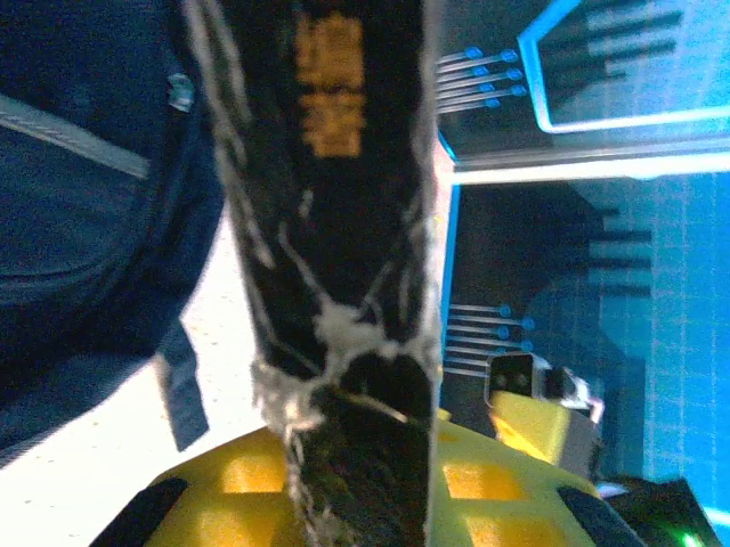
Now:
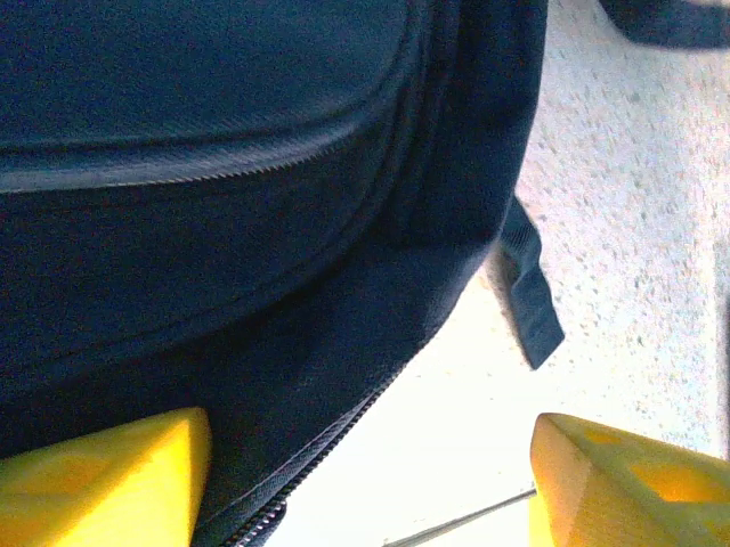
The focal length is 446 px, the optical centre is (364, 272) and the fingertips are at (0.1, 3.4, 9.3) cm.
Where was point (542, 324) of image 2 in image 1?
[191, 418]
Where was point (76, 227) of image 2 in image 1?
out of view
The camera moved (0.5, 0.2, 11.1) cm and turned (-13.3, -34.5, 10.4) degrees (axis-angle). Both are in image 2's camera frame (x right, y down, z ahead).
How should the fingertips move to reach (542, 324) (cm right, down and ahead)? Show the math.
Same point in image 1: (191, 418)
Lens distortion: too large to triangulate
Depth by eye ≈ 20.1 cm
Right of the camera = (x - centre x) × depth / focal length = (542 - 364) × 20.1 / 446 = 8.0 cm
Down from the camera = (y - centre y) × depth / focal length = (324 - 272) × 20.1 / 446 = 2.3 cm
From the fingertips = (right, down, depth) - fingertips = (8.0, 2.3, 20.1) - (0.1, 3.4, 9.3) = (7.9, -1.1, 10.8) cm
Between the fingers? no
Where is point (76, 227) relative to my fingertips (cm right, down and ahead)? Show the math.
Same point in image 1: out of view, so can't triangulate
Depth by eye ≈ 8.5 cm
Right of the camera = (x - centre x) × depth / focal length = (76 - 364) × 8.5 / 446 = -5.5 cm
Down from the camera = (y - centre y) × depth / focal length = (227 - 272) × 8.5 / 446 = -0.9 cm
From the fingertips = (right, down, depth) - fingertips = (-5.5, -0.9, 8.5) - (0.1, 3.4, 9.3) = (-5.6, -4.3, -0.8) cm
Between the fingers? no
